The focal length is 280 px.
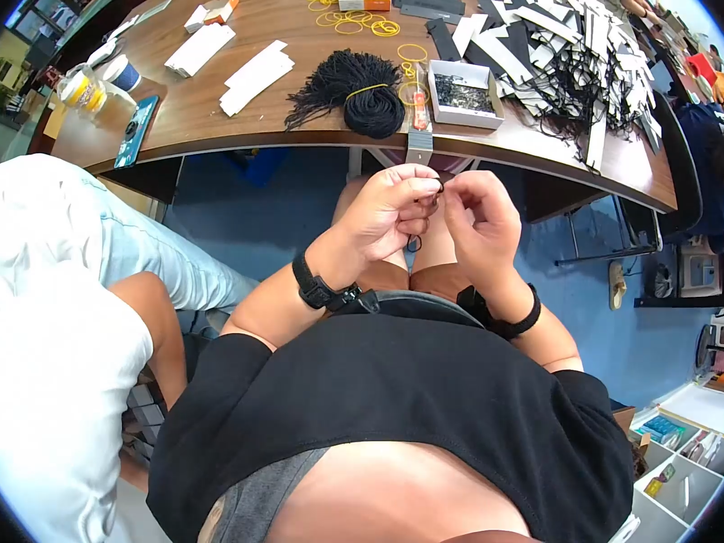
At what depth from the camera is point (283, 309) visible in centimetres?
30.9

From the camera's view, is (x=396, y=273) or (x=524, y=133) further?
(x=396, y=273)

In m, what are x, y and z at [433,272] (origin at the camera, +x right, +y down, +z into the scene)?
(0.125, 0.002, 0.477)

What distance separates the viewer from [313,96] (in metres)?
0.34

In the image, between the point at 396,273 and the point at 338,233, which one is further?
the point at 396,273

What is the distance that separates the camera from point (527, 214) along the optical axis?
1066 millimetres

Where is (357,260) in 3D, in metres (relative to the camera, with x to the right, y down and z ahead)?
(-0.005, -0.011, 0.283)

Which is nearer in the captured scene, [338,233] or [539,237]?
[338,233]

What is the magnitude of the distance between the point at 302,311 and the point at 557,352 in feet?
1.04

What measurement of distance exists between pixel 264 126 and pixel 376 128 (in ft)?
0.54

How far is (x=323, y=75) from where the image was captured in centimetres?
32.7

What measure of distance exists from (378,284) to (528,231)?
96.0 cm

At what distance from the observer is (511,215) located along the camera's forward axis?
0.723 feet

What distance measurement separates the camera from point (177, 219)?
1.16 meters

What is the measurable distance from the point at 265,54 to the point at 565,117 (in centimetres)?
52.2

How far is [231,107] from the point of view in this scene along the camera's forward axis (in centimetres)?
34.6

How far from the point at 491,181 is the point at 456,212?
43mm

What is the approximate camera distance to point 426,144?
0.33 metres

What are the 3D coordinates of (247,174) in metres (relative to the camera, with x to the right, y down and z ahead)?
(-0.481, -0.404, 1.056)

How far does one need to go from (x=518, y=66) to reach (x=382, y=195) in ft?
1.12

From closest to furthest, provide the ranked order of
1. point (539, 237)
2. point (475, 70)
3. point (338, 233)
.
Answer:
1. point (338, 233)
2. point (475, 70)
3. point (539, 237)

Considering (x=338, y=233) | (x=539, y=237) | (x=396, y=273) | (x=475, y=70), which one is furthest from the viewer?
(x=539, y=237)

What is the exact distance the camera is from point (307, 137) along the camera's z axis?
0.35 metres
